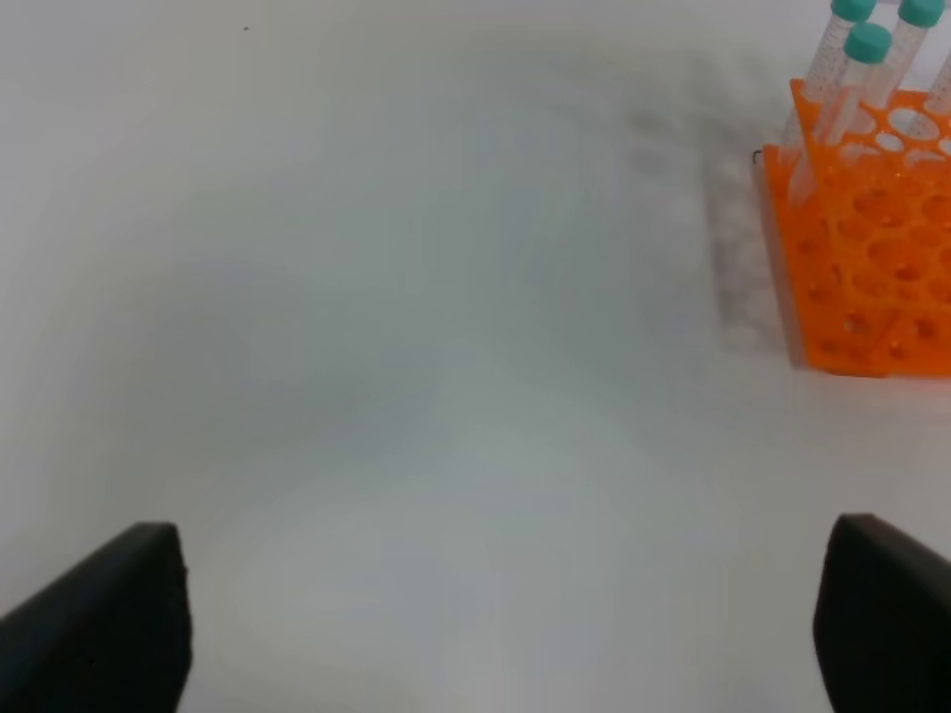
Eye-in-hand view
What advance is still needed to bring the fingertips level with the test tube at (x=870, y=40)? 35.6 cm
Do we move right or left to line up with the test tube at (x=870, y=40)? right
